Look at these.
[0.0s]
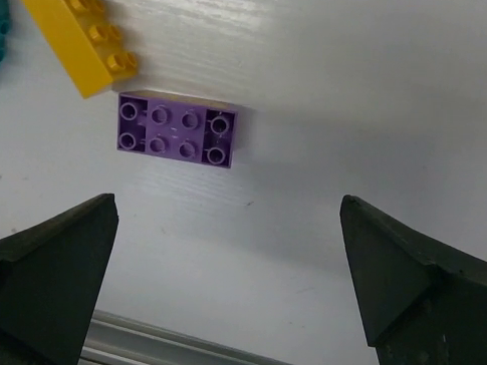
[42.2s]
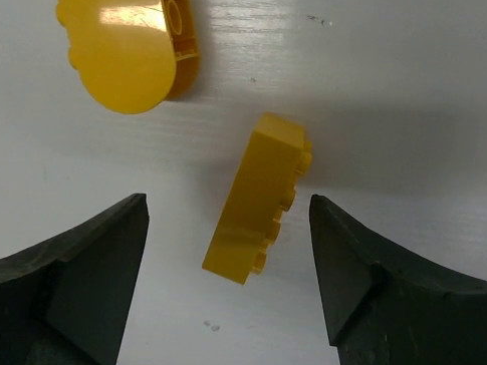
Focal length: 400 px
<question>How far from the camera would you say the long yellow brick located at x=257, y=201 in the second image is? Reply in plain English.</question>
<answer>Looking through the camera, the long yellow brick located at x=257, y=201 in the second image is about 147 mm away.</answer>
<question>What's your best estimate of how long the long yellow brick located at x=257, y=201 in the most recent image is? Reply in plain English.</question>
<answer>The real-world length of the long yellow brick located at x=257, y=201 in the most recent image comes to approximately 69 mm.</answer>
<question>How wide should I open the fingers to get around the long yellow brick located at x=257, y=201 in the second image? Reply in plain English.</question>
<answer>The real width of the long yellow brick located at x=257, y=201 in the second image is roughly 23 mm.</answer>
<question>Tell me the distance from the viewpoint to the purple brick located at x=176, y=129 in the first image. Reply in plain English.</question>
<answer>The picture puts the purple brick located at x=176, y=129 in the first image at a depth of 206 mm.</answer>
